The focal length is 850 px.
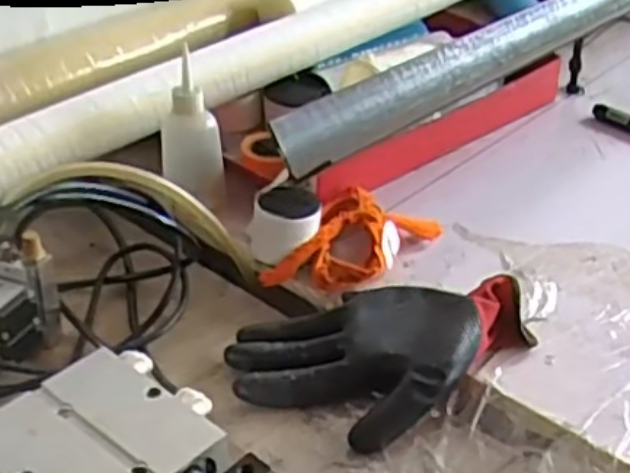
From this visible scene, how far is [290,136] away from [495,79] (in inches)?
10.80

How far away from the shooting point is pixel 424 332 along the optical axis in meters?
0.58

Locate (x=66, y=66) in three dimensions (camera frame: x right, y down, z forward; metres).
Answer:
(-0.209, -0.144, 0.770)

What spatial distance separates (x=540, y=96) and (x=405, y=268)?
0.33m

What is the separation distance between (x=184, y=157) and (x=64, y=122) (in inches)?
3.72

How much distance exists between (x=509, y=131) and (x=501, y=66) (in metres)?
0.06

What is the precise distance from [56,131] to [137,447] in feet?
1.02

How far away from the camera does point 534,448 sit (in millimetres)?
521

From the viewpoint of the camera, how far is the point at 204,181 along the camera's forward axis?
2.337ft

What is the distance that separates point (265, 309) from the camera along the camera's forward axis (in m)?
0.66

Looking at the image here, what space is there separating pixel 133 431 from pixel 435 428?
190 millimetres

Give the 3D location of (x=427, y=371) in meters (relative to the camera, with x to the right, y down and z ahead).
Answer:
(0.073, 0.088, 0.545)

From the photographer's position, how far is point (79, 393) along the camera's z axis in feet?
1.68

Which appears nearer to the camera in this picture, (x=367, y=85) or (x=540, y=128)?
(x=367, y=85)

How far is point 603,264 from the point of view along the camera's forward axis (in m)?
0.68

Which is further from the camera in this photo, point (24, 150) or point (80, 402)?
point (24, 150)

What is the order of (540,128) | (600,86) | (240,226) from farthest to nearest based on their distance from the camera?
(600,86) > (540,128) > (240,226)

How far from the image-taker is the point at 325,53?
854 millimetres

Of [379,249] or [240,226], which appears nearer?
[379,249]

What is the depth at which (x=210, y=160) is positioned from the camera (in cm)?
71.0

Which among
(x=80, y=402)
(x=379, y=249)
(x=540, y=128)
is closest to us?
(x=80, y=402)

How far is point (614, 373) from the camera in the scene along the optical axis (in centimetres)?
56.9

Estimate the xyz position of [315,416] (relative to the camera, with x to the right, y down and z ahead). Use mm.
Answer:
(1, 120, 563)
